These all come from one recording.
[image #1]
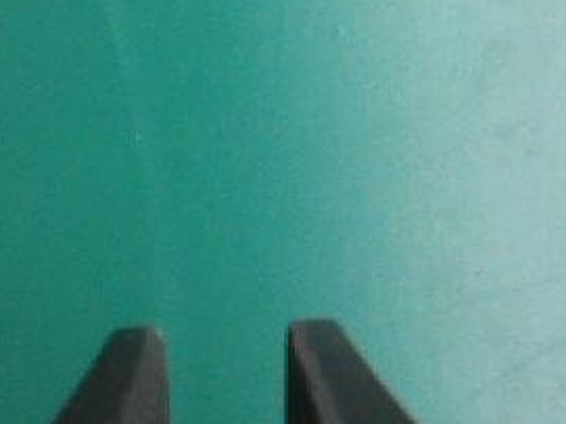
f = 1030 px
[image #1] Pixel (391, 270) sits 34.3 centimeters from the camera.
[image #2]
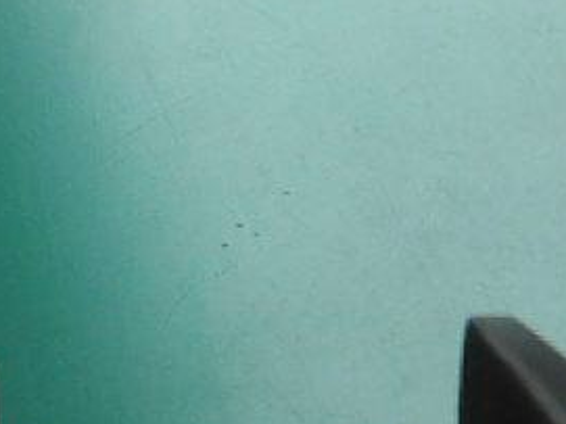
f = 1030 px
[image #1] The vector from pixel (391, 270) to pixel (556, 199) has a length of 5.8 centimeters.
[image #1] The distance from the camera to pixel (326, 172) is 35.5 centimeters.
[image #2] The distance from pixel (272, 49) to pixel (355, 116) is 6.9 centimeters.
